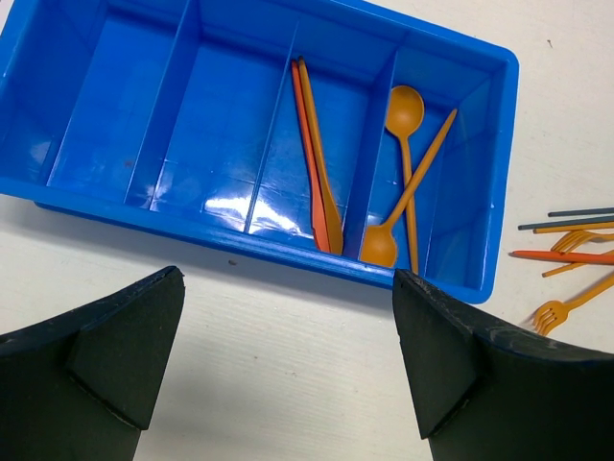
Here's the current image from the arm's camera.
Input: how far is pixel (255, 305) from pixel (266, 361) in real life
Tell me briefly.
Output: They're about 4.6 cm apart.
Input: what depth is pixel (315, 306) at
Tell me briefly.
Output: Maybe 31.9 cm.
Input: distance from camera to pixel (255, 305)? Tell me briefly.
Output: Roughly 31.1 cm from the viewpoint.
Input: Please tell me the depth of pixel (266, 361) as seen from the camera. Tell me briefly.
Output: Around 30.6 cm.
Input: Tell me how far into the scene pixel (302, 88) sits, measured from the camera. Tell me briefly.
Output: Approximately 33.1 cm.
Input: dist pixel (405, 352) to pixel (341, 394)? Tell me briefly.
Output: I'd say 20.4 cm.
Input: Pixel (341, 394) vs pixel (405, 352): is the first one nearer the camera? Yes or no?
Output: no
